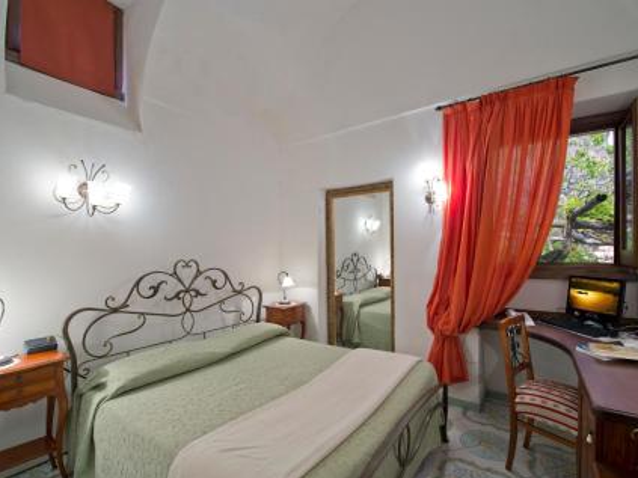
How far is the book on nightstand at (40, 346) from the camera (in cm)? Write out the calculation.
Edge pixels: (23, 347), (57, 341)
Actual span ~ 23.0 cm
Span in the image = sqrt((57 - 23)**2 + (347 - 341)**2) = 35 px
Focal length ~ 310 px
Distance from the camera = focal length * actual span / span in the image = 310 * 23.0 / 35 = 203.7 cm
